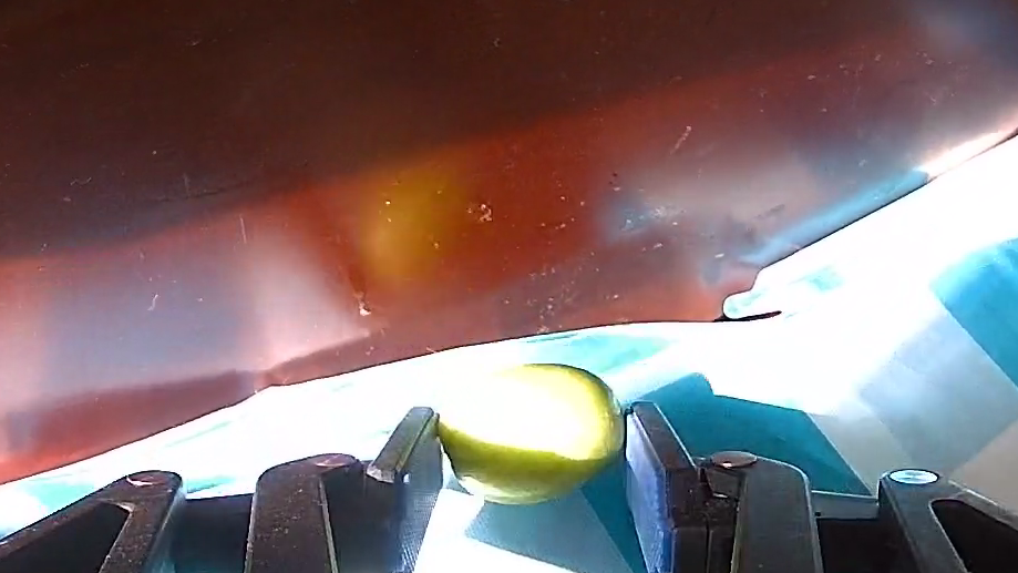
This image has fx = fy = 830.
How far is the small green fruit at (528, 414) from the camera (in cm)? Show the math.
Actual size: about 2.5 cm
Endpoints: (516, 365), (549, 500)
Size in the image = sqrt((549 - 516)^2 + (500 - 365)^2) = 139 px
Distance = focal length * actual size / size in the image = 830 * 2.5 / 139 = 14.9 cm
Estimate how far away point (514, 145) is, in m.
0.141
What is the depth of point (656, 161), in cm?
16.3
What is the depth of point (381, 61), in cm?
11.6
